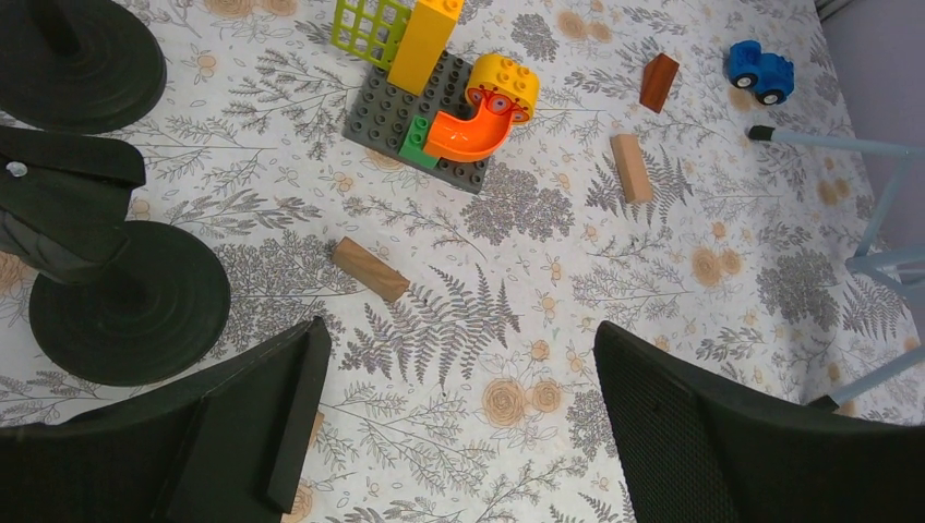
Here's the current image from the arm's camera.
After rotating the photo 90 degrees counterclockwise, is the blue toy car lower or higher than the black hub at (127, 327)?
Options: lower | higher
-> higher
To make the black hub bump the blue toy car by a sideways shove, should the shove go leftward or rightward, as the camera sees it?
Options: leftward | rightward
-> rightward
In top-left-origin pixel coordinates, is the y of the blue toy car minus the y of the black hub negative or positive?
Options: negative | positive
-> negative
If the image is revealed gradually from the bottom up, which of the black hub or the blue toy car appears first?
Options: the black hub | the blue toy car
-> the black hub
